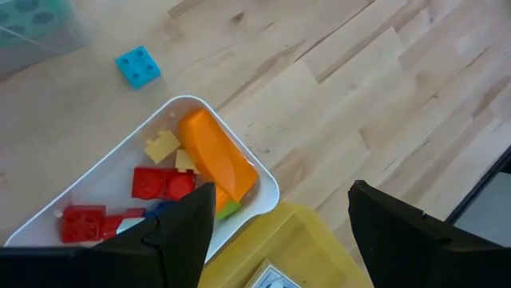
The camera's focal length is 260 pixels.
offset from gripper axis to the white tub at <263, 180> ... left 0.4 cm, then down 6.9 cm
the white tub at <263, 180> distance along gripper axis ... 14.4 cm
